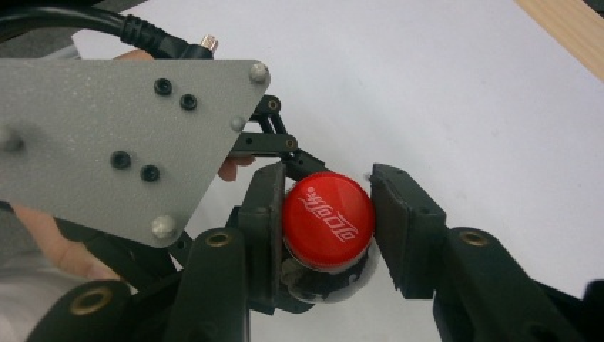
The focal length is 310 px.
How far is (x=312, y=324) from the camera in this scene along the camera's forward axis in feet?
0.90

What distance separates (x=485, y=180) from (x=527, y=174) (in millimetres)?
45

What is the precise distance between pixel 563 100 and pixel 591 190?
10.2 centimetres

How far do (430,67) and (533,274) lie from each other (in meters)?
0.23

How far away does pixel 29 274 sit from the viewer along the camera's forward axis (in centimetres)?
30.4

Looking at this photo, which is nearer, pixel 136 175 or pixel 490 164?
pixel 136 175

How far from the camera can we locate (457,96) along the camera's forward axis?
0.34 m

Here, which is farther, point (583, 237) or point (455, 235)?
point (583, 237)

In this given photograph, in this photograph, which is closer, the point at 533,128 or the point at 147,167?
the point at 147,167

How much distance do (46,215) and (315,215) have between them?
95mm

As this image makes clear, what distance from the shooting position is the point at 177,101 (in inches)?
2.65

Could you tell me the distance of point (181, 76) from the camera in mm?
68

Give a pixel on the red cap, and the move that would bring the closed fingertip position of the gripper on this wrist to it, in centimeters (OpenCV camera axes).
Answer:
(328, 218), offset (0.1, 1.0, -0.4)

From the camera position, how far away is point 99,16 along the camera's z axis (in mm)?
84

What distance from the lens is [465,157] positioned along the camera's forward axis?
1.051 ft

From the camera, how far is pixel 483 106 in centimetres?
33.8

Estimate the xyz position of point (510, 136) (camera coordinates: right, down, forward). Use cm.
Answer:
(22.2, -3.7, 32.7)

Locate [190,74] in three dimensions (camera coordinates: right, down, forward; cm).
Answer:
(-2.5, -2.1, 6.9)
